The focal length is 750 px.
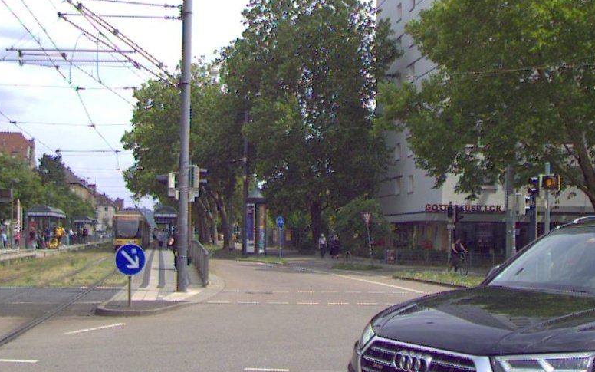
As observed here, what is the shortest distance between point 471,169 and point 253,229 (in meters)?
17.3

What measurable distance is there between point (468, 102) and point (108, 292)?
25.4 m

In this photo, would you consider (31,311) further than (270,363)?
Yes

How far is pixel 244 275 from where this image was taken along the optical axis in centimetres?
2445

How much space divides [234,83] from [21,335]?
174ft

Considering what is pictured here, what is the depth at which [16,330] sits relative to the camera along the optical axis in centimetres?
1020

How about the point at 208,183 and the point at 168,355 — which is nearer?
the point at 168,355

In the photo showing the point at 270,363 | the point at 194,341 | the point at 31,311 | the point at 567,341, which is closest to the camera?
the point at 567,341

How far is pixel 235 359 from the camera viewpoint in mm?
8429

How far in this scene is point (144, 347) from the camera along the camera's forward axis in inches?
357

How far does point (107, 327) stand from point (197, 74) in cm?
6651

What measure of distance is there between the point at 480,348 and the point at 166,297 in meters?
11.3

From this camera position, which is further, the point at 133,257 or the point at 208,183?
the point at 208,183

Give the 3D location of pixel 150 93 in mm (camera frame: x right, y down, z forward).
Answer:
(-14754, -8805, 75146)

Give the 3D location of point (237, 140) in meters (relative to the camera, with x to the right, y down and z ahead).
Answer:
(-5.50, -3.86, 68.20)

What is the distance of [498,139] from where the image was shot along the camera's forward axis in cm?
3542

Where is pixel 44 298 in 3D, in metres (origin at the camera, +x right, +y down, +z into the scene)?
(-5.23, 2.23, 15.15)

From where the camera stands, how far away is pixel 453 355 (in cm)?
434

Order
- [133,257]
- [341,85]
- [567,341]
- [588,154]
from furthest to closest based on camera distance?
[341,85], [588,154], [133,257], [567,341]

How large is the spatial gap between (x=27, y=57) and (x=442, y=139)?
2239cm

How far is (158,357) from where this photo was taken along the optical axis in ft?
27.7

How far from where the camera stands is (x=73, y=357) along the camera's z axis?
27.5 feet

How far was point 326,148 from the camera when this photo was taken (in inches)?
2609
